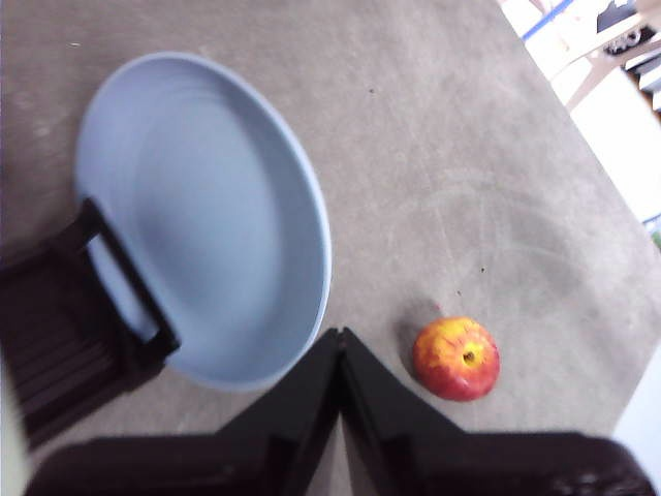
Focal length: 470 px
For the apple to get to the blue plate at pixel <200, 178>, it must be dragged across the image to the left.
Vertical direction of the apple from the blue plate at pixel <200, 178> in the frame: down
